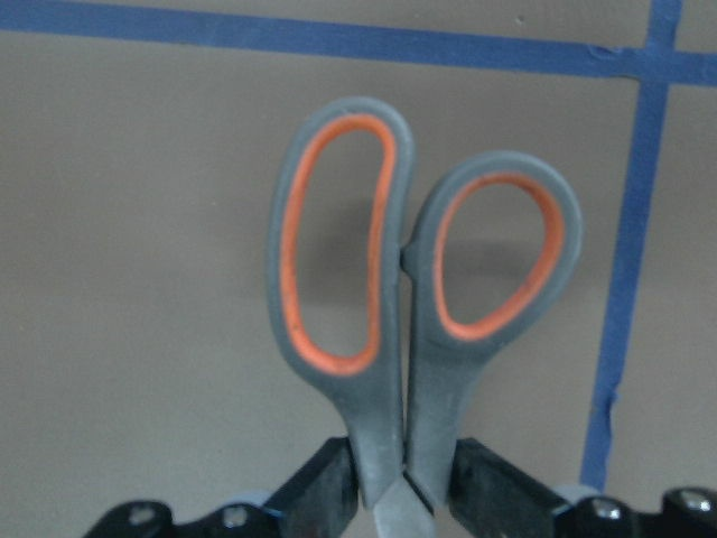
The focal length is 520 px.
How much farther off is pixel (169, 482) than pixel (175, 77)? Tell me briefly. About 25 millimetres.
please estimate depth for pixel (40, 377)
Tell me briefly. Approximately 182 millimetres.
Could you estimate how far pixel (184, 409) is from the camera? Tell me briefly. Approximately 185 millimetres.
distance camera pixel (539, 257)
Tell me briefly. Maybe 172 millimetres.
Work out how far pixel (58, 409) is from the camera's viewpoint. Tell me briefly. The depth is 184 millimetres.
